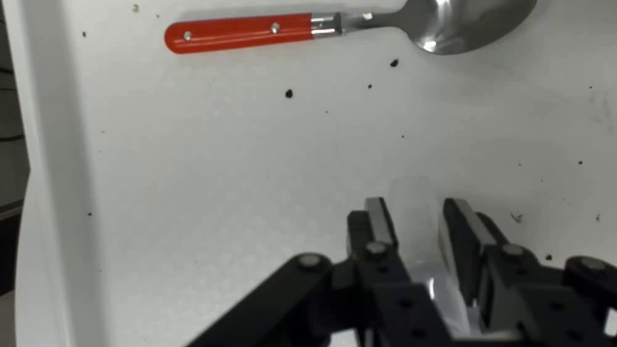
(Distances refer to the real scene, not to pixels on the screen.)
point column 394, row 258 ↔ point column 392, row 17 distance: 15.7 cm.
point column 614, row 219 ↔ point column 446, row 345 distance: 20.5 cm.
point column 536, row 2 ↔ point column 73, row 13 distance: 26.4 cm.
